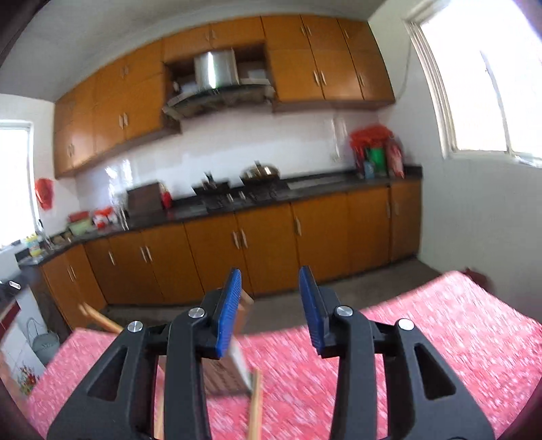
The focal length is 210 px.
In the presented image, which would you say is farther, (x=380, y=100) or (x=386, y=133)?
(x=386, y=133)

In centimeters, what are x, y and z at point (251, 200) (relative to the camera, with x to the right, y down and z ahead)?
(-13.2, -13.3, 145.3)

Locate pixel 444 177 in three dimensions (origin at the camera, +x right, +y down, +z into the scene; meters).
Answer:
(1.299, -0.314, 1.131)

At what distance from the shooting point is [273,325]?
125.4cm

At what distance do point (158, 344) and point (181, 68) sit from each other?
6.934 feet

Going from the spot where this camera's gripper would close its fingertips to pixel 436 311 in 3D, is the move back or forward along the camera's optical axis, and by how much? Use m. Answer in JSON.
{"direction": "forward", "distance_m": 0.213}

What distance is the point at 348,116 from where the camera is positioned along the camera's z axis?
180.9cm

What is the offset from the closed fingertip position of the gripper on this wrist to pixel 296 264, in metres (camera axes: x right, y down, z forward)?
(0.191, 0.286, 1.369)

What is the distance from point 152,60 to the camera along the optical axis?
1202 millimetres

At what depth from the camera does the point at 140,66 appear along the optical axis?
1202 mm

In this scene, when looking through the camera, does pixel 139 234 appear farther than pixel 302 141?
No

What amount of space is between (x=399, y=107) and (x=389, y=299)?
162.5 cm

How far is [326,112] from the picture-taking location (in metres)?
1.787

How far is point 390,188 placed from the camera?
4.616 ft

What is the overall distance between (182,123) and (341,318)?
6.854ft

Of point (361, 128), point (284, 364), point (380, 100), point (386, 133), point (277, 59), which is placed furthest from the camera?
point (361, 128)

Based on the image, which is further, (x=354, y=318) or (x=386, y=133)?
(x=386, y=133)

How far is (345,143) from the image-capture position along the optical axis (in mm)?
1869

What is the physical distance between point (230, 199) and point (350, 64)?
1.565 meters

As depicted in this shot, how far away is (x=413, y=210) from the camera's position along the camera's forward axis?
1.463 metres

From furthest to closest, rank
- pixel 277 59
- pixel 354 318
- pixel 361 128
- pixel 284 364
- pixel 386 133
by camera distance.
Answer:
1. pixel 361 128
2. pixel 386 133
3. pixel 277 59
4. pixel 284 364
5. pixel 354 318

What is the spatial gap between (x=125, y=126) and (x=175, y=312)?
5.329ft

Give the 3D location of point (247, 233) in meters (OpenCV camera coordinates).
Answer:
(-0.158, 0.093, 1.410)

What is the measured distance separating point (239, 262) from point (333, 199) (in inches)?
31.24

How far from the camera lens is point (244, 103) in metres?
1.640

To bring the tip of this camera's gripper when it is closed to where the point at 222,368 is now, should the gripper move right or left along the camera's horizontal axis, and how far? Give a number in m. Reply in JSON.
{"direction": "left", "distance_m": 0.071}

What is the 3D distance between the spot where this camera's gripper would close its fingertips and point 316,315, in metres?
0.053
